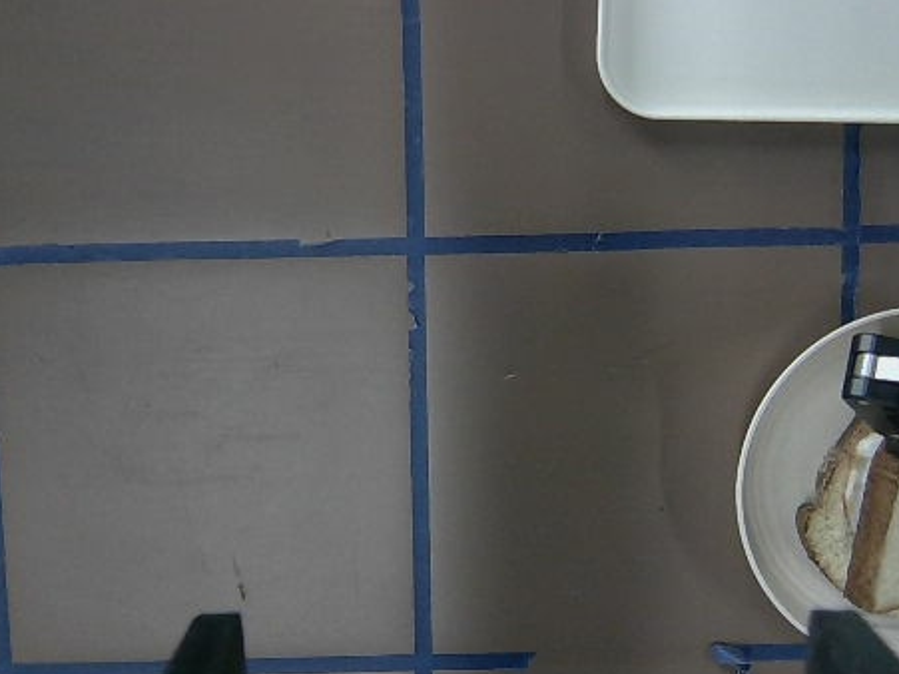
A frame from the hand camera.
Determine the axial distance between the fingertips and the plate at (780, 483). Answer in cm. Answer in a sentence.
Along the gripper's pointing direction, the plate at (780, 483) lies ahead of the fingertips by 35.1cm.
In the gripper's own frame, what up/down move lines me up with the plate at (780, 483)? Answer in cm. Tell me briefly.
Move 8.2cm down.
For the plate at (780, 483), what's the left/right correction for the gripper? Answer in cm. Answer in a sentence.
In the left-right direction, the plate at (780, 483) is displaced from the claw by 17.2cm right.
